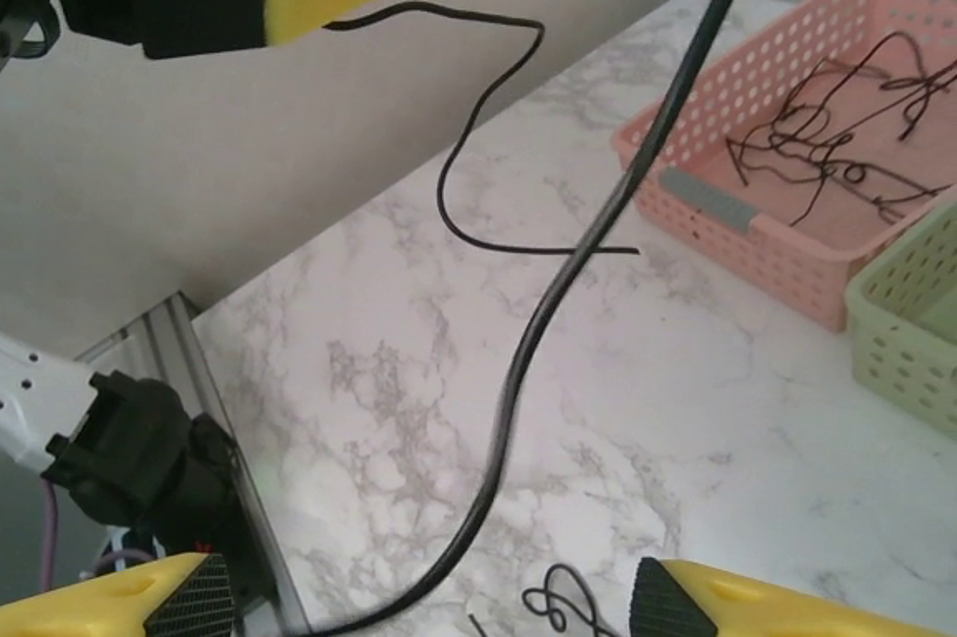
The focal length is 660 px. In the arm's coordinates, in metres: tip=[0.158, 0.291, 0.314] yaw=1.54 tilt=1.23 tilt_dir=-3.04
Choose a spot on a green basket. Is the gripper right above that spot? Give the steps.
Green basket: pixel (903, 295)
Spot straight below the gripper: below the picture
Gap right in the picture ~ 0.199 m
Gap up in the picture ~ 0.240 m
Picture right, in the arm's axes = (cos(yaw), sin(yaw)) = (cos(1.54), sin(1.54)) = (0.031, 1.000)
Picture up, in the arm's axes = (-sin(yaw), cos(yaw)) = (-1.000, 0.031)
Move = gap right * picture right + gap up * picture up = 0.199 * (0.031, 1.000) + 0.240 * (-1.000, 0.031) = (-0.234, 0.206) m
Goal = tip + move = (0.158, 0.291) + (-0.234, 0.206) = (-0.076, 0.497) m
Distance to move = sqrt((-0.234)**2 + 0.206**2) = 0.312 m
Lined up (within 0.02 m)? 0.312 >= 0.02, so no
